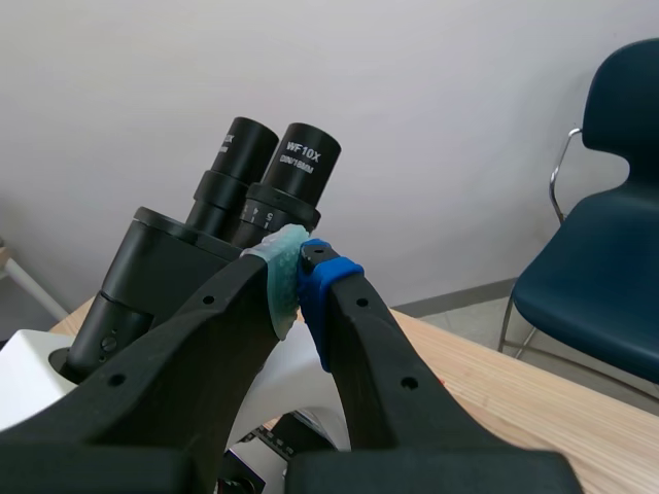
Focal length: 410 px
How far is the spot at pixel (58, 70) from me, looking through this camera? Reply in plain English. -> Maybe 87.0 centimetres.
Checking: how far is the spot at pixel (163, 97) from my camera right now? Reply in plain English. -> It's about 92.3 centimetres away.
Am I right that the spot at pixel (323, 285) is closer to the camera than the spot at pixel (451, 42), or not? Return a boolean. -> true
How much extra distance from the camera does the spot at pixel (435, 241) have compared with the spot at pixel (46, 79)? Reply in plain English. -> Looks like 36.9 centimetres.
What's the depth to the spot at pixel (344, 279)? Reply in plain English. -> 10.1 centimetres.
